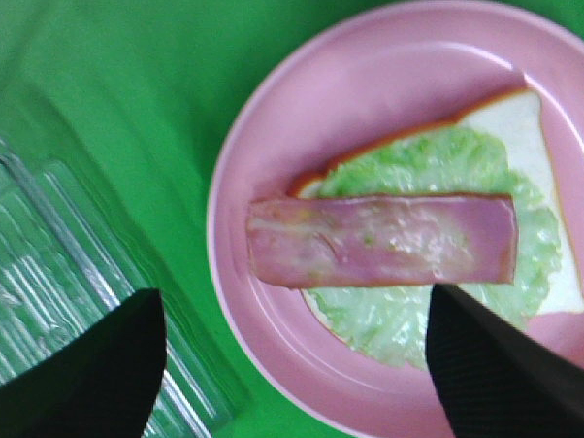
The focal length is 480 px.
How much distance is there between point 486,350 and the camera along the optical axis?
9.1cm

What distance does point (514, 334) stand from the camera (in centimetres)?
9.4

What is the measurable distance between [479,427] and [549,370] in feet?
0.074

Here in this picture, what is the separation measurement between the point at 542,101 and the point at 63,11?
0.233 meters

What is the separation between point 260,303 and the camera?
0.252 m

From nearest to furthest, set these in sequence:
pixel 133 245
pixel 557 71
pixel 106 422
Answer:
pixel 106 422 → pixel 557 71 → pixel 133 245

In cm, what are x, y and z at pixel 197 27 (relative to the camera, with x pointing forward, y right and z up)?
(23.3, -4.7, 9.4)

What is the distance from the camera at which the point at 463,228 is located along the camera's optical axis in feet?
0.703

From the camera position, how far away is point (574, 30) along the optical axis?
225mm

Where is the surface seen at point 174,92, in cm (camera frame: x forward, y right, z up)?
(24.2, -6.0, 6.4)

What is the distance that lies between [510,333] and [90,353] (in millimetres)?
78

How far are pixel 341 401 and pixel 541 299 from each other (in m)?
0.111

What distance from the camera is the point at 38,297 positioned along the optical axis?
0.274 metres

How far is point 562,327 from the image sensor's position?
0.819ft

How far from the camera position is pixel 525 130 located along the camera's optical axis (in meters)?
0.215

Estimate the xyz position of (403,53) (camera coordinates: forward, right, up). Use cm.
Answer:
(21.8, 5.1, 7.6)

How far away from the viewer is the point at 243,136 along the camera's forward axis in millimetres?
220

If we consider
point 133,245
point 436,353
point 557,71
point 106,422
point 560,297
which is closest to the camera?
point 106,422

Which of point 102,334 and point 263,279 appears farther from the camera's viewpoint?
point 263,279

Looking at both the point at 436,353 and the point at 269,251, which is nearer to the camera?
the point at 436,353

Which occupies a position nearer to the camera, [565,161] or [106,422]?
[106,422]

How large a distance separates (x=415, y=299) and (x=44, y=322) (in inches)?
8.09

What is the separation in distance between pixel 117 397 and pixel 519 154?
194 mm
